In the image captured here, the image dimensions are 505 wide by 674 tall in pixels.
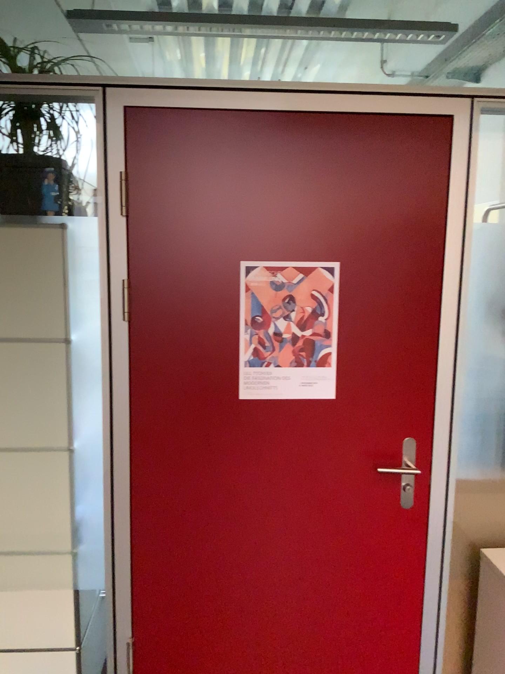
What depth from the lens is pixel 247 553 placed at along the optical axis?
177 cm

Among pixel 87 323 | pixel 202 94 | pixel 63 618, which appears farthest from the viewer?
pixel 63 618

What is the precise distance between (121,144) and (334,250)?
68cm

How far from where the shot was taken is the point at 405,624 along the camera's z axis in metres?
1.84

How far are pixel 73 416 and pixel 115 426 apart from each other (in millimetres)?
180

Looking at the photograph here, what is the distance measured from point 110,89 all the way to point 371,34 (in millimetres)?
1544

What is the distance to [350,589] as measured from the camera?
1.81 m

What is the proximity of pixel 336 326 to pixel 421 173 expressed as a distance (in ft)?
1.69

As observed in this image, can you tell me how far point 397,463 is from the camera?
1770 mm

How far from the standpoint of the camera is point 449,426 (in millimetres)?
1860

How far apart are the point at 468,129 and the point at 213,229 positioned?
807 millimetres

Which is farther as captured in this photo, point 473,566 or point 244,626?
point 473,566

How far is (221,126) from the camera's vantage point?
159cm

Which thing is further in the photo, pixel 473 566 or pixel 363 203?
pixel 473 566

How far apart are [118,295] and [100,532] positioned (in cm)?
79

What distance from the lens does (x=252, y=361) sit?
5.54 ft

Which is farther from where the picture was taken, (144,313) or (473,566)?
(473,566)

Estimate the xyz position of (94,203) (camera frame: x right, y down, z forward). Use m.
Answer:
(-0.46, -0.37, 1.62)

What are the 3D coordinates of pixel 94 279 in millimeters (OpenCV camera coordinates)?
(-461, -148, 1644)

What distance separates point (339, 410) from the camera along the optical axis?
1.73 m

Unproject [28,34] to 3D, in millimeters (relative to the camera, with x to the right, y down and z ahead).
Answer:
(-1028, -1363, 2584)

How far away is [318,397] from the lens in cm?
172

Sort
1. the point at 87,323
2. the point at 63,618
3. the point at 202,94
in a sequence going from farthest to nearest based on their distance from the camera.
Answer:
the point at 63,618 → the point at 87,323 → the point at 202,94
